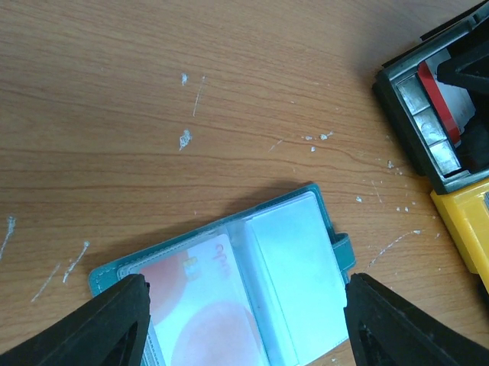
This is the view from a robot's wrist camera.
[request] How far does the hand need to go straight ahead to be even with the card holder located at column 254, row 281, in centimeters? Round it. Answer in JSON.
[reply] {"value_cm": 6}
